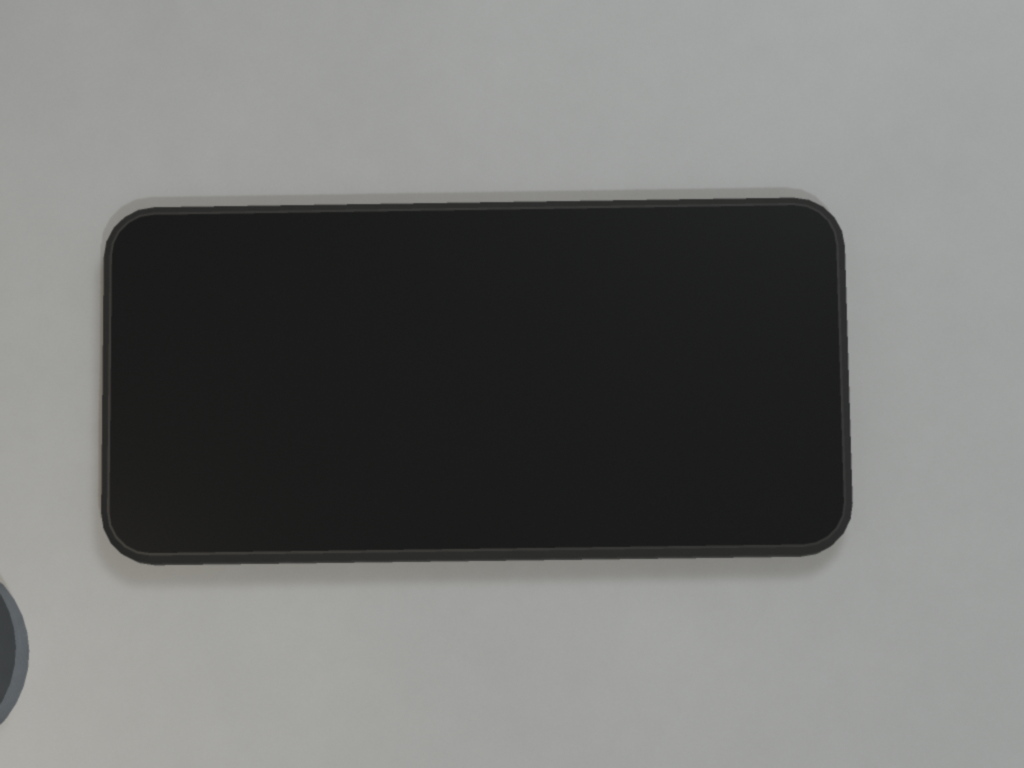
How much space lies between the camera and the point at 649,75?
0.59 metres

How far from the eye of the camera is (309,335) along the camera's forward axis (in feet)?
1.90

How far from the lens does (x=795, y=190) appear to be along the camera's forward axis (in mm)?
590

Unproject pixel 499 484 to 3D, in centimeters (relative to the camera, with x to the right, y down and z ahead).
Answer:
(-0.3, 2.1, 57.3)

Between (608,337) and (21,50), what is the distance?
0.465 ft

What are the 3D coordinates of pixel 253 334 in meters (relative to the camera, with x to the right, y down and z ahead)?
(-0.054, -0.010, 0.579)

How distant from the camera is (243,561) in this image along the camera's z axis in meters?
0.57

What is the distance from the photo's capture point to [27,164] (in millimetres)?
593

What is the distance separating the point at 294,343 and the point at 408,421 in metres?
0.03

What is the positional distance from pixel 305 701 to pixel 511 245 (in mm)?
104

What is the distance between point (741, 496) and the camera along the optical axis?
572 millimetres

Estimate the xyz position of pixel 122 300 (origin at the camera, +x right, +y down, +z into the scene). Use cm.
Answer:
(-8.2, -1.7, 58.0)

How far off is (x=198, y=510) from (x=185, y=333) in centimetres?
3.7

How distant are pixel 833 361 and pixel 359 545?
0.10m

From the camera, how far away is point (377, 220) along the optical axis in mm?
582

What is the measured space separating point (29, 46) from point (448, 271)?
10.5 cm

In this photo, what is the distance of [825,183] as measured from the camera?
590 mm

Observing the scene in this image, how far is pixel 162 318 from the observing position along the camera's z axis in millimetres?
580
